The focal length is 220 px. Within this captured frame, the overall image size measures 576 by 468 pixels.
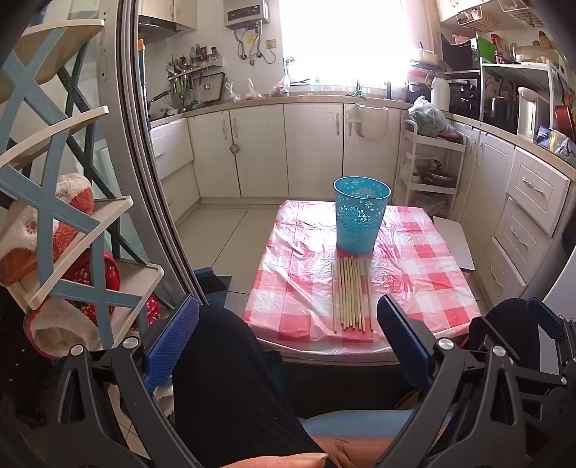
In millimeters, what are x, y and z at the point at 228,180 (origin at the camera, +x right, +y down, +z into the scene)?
(-435, -399, 1583)

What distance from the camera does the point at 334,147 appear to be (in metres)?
1.30

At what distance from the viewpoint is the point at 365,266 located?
0.48 m

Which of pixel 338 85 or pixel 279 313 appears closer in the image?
pixel 279 313

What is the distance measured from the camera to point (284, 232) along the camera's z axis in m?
0.61

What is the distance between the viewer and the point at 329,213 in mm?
685

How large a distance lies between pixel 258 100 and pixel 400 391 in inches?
64.36

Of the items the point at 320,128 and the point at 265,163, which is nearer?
the point at 320,128

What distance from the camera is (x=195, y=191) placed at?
1.64 meters

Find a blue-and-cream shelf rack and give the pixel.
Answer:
[54, 216]

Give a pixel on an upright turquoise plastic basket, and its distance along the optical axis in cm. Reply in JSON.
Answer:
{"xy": [361, 214], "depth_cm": 45.1}

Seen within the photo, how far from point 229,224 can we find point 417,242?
1.21m

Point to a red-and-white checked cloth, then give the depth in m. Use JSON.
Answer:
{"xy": [425, 274], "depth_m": 0.440}

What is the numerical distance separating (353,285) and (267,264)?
199 millimetres

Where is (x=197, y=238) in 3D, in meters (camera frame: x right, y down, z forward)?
(-0.588, 0.029, 1.378)

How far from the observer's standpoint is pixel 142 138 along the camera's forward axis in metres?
0.37

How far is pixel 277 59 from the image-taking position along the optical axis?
4.675 feet

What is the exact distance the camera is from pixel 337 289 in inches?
17.12

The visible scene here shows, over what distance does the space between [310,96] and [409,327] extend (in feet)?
4.54

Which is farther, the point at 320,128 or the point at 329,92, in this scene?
the point at 329,92
